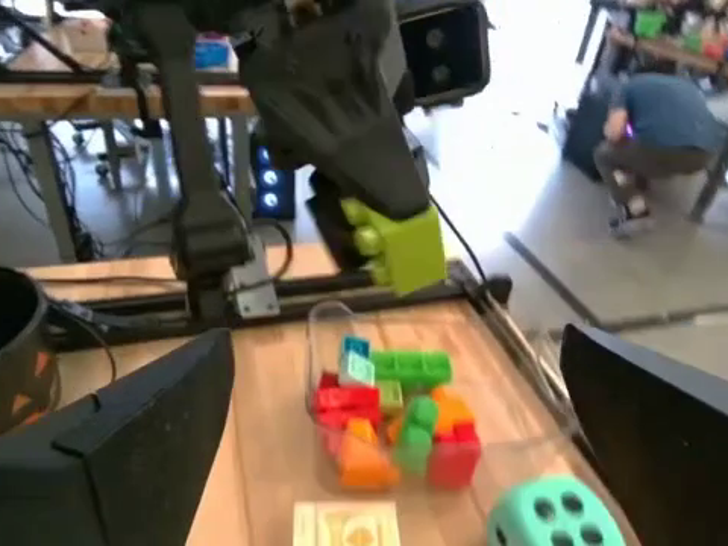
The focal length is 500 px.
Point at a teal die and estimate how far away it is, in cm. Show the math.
Pixel: (549, 513)
Edge pixels: (492, 511), (607, 511)
Size in the image = 607 - 492 = 115 px
Real size ≈ 9.0 cm
Depth = focal length × real size / size in the image = 500 × 9.0 / 115 = 39.1 cm
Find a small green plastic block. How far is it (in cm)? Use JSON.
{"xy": [401, 244], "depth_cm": 15.9}
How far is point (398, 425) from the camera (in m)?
0.495
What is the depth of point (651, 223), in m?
2.934
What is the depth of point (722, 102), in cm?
300.7
